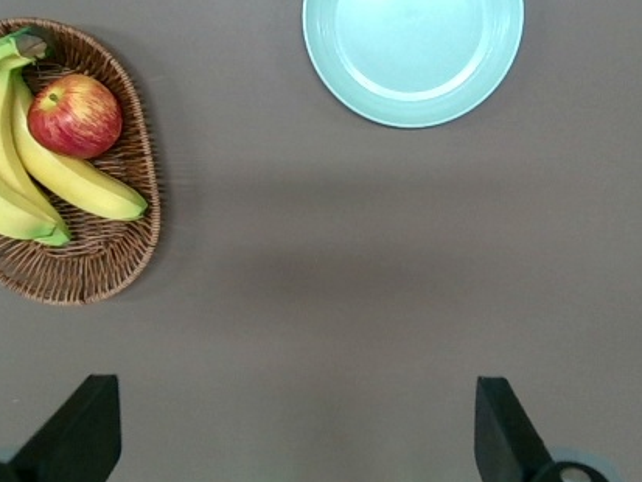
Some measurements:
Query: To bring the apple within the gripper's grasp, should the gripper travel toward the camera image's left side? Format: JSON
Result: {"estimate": "yes"}
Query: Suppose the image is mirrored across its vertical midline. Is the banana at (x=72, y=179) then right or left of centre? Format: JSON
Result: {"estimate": "right"}
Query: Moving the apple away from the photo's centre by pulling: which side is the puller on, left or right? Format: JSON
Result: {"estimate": "left"}
